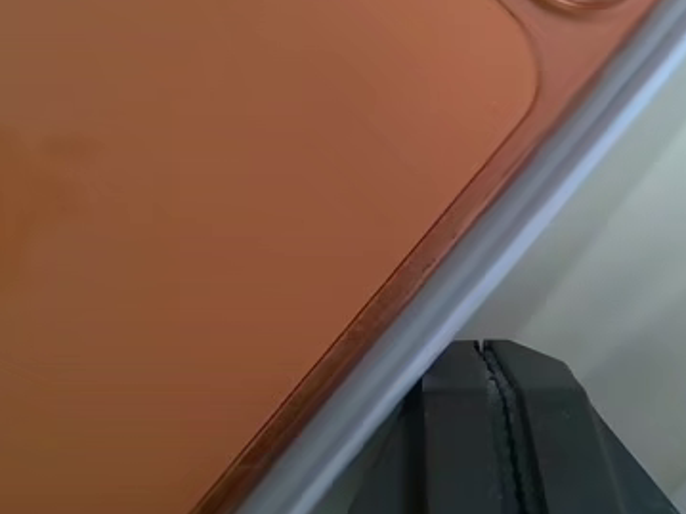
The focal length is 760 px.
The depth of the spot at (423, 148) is 8.2cm.
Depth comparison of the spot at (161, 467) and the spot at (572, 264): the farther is the spot at (572, 264).
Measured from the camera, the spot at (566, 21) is 8.5cm away.
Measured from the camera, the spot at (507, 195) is 8.1cm away.
